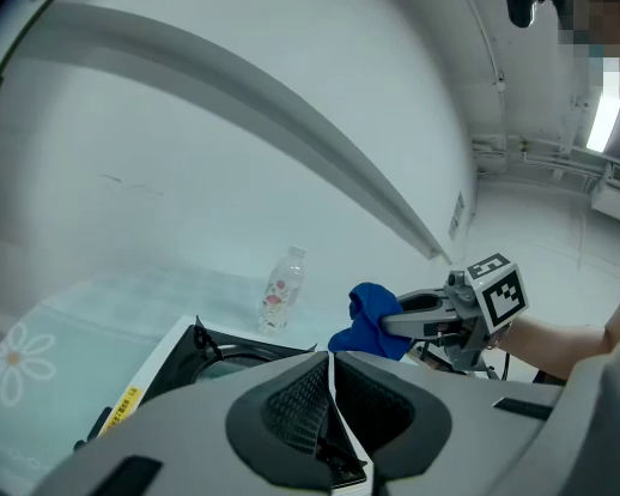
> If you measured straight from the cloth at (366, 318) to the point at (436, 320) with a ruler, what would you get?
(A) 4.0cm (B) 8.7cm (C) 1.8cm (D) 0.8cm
B
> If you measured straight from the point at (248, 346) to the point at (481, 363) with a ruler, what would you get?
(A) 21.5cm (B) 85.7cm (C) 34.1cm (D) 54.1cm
C
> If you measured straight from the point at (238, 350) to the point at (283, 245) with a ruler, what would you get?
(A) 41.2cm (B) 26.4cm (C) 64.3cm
C
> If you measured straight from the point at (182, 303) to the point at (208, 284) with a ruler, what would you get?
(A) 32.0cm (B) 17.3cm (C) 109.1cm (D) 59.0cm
B
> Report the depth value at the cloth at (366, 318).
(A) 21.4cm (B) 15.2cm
A
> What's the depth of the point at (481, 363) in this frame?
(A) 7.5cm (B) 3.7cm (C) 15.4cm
C
